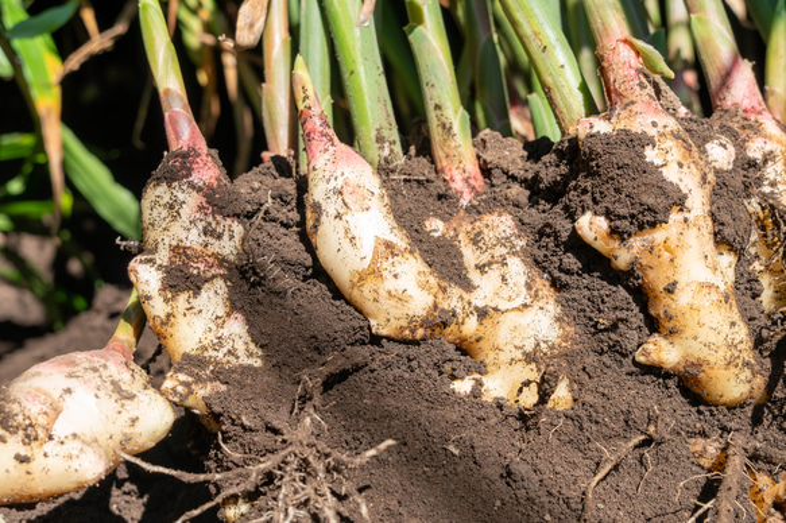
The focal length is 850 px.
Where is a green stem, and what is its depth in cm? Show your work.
Position in the image: (128, 326)
Edge pixels: (123, 353), (135, 289)
Size in pixels = sqrt((135 - 123)^2 + (353 - 289)^2) = 65 px
Real size ≈ 2.8 cm
Depth = focal length * real size / size in pixels = 850 * 2.8 / 65 = 36.6 cm
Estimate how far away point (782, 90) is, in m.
0.370
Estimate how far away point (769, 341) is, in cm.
34.1
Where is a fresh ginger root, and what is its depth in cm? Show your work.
Position in the image: (676, 247)
Edge pixels: (614, 37), (724, 403)
Size in pixels = sqrt((724 - 614)^2 + (403 - 37)^2) = 382 px
Real size ≈ 14.7 cm
Depth = focal length * real size / size in pixels = 850 * 14.7 / 382 = 32.7 cm
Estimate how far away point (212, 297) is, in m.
0.345
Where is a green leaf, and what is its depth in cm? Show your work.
Position in the image: (100, 188)
Edge pixels: (62, 127), (140, 237)
Size in pixels = sqrt((140 - 62)^2 + (237 - 127)^2) = 135 px
Real size ≈ 7.1 cm
Depth = focal length * real size / size in pixels = 850 * 7.1 / 135 = 44.7 cm
